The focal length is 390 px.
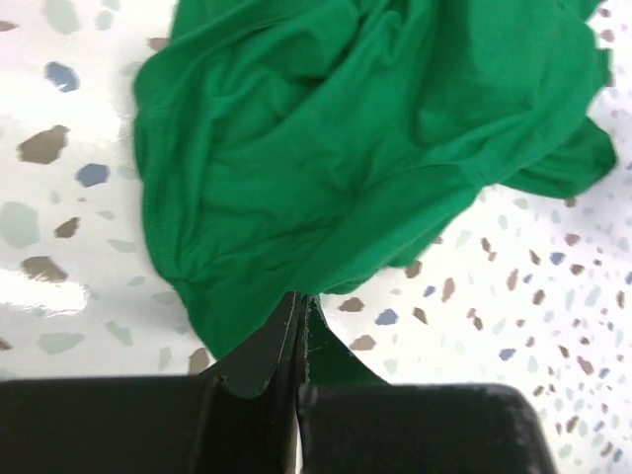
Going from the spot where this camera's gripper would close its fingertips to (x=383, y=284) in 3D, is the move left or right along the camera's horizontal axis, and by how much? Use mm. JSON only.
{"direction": "right", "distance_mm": 53}

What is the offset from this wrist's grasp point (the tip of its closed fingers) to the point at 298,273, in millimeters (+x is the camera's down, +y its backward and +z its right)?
(-4, -90, -6)

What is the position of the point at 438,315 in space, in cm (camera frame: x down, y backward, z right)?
(6.0, -30.6, 9.3)

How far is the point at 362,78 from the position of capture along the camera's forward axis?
0.263m

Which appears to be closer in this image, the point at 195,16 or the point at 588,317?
the point at 195,16

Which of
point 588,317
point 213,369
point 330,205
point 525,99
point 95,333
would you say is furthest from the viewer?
point 588,317

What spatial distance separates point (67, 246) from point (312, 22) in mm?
193

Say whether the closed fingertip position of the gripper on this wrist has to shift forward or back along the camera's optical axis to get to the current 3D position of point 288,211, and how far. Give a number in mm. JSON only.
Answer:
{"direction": "forward", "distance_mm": 101}

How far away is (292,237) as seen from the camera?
25.1 centimetres

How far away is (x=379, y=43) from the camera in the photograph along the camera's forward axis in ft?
0.869

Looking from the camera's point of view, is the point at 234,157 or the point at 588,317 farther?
the point at 588,317

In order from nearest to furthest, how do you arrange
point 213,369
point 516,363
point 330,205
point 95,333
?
point 213,369, point 95,333, point 330,205, point 516,363

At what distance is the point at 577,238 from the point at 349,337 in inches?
10.00

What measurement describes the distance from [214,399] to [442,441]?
0.069 ft

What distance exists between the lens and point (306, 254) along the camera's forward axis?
9.81 inches

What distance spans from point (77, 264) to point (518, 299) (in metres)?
0.339

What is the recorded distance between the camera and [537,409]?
362 mm

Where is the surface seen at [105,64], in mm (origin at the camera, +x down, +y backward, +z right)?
(-94, -205, -117)

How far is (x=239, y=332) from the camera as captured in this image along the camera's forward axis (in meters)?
0.227

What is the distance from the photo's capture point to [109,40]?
0.205 m

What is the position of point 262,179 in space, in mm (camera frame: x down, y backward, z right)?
(-38, -241, -38)

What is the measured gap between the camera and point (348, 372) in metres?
0.078

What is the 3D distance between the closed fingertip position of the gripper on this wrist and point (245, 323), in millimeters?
93

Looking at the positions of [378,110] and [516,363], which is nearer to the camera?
[378,110]

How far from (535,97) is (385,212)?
0.510 ft

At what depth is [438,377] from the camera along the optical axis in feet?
1.020

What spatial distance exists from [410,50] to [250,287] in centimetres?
20.2
